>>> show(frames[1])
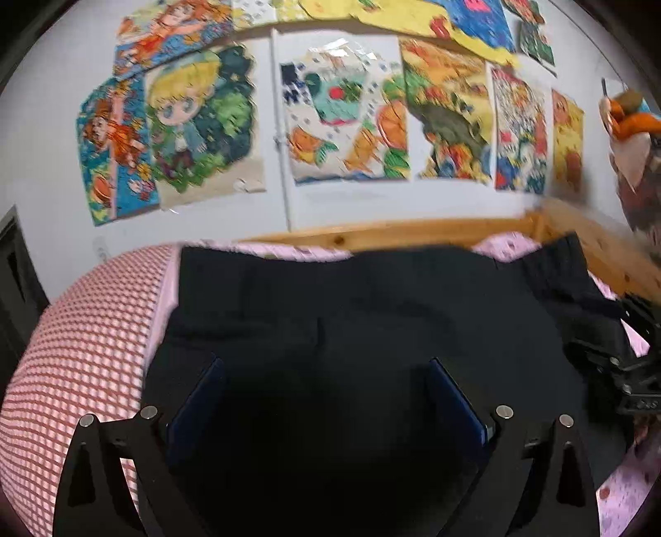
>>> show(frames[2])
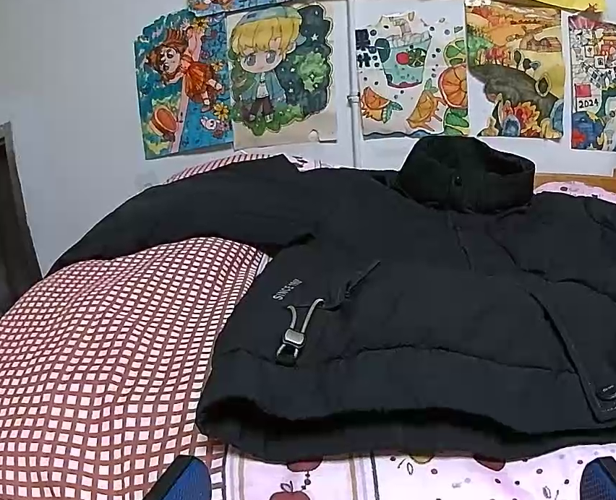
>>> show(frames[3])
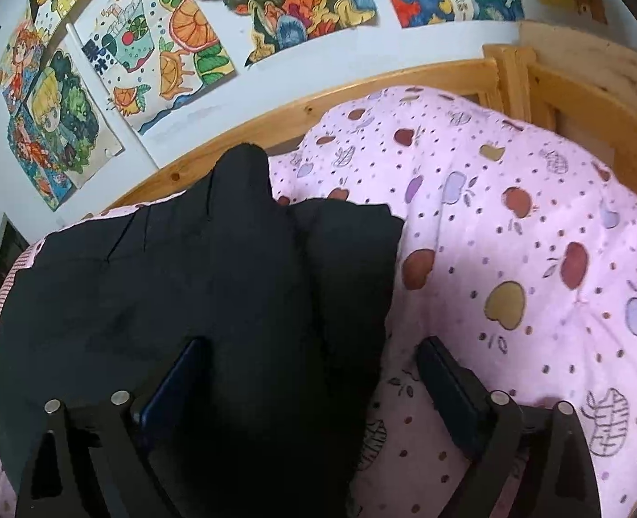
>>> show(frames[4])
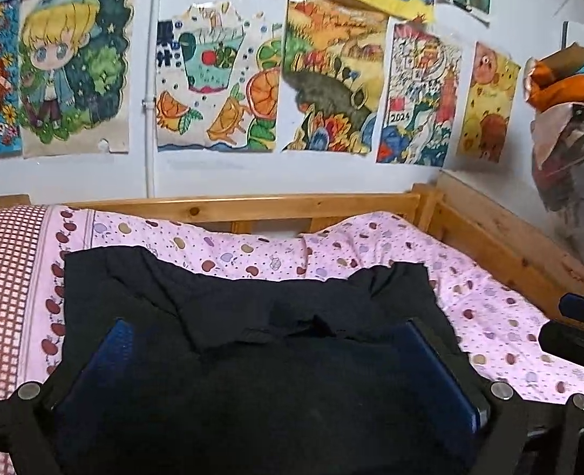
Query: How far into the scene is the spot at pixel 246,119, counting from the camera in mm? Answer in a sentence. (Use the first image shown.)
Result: The spot at pixel 246,119 sits about 420 mm away.
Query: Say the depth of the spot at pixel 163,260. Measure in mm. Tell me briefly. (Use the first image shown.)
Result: Approximately 239 mm.
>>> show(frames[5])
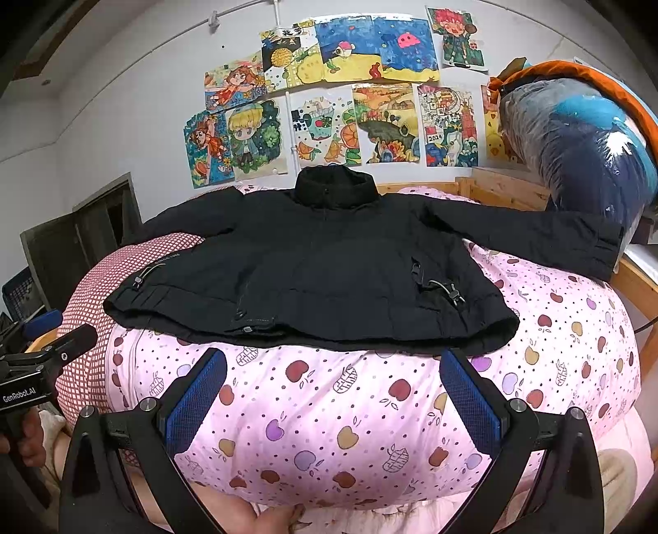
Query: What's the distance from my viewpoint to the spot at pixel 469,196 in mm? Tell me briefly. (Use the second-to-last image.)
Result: Looks like 786 mm.
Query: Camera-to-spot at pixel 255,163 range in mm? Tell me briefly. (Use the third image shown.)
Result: Depth: 143 mm.
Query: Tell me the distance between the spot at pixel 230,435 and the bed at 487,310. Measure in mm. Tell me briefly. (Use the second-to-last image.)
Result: About 444 mm apart.
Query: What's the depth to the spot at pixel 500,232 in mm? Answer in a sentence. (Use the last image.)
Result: It's 372 mm away.
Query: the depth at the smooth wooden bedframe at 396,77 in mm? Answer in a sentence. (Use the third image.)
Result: It's 319 mm away.
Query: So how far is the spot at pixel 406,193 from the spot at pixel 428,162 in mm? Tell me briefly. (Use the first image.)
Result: Close to 96 mm.
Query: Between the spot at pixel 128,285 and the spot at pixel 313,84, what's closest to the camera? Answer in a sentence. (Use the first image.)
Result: The spot at pixel 128,285 sits closer.
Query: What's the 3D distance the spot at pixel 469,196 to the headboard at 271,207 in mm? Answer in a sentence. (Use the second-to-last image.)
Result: It's about 521 mm.
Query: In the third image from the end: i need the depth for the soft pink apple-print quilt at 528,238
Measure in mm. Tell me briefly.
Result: Maybe 86 mm.
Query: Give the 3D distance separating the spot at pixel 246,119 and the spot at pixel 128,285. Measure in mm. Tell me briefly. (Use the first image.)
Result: 406 mm
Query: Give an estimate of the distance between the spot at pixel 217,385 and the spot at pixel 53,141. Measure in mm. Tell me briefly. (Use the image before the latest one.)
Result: roughly 610 mm
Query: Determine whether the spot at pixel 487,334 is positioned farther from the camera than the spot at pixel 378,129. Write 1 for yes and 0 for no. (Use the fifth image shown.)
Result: 0
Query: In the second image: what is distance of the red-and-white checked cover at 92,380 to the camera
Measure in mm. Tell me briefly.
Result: Maybe 264 mm.
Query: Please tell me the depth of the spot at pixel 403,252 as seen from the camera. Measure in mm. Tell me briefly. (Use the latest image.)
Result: Roughly 305 mm.
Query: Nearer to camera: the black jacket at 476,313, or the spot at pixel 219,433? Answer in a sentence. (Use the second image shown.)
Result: That's the spot at pixel 219,433.
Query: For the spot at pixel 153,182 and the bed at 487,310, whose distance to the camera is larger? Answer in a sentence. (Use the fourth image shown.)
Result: The spot at pixel 153,182 is deeper.
